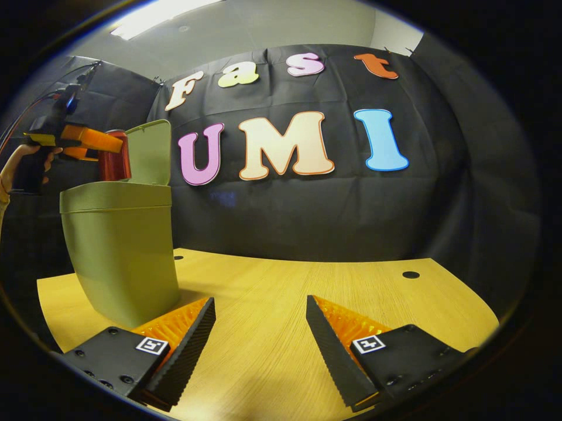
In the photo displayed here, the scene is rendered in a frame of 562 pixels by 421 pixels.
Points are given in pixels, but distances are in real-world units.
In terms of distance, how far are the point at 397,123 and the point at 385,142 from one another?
129 millimetres

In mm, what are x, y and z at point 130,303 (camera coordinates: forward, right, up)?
(192, -244, -176)

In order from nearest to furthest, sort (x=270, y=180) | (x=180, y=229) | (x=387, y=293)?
(x=387, y=293)
(x=270, y=180)
(x=180, y=229)

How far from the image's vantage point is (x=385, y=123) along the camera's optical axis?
0.58 meters

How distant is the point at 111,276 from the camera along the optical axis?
17.5 centimetres

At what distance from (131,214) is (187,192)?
0.68 meters

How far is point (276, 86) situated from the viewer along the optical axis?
27.81 inches

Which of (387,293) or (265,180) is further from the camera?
(265,180)

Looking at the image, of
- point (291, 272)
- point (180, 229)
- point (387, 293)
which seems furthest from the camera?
point (180, 229)

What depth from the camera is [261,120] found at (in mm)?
721

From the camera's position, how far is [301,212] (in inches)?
27.18

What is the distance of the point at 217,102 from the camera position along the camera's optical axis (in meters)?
0.79

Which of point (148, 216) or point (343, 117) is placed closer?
point (148, 216)

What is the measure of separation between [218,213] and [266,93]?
2.278ft

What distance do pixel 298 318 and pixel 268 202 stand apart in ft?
1.66

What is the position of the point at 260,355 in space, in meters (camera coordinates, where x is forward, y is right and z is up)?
(0.199, -0.023, -0.253)

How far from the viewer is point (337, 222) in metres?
0.65

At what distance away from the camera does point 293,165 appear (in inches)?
27.22

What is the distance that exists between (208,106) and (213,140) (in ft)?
0.89

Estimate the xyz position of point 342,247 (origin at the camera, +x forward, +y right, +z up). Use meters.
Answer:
(0.651, 0.228, -0.150)

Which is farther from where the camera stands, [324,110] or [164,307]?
[324,110]

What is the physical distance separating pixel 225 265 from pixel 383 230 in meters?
0.60

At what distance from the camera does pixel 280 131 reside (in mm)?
702
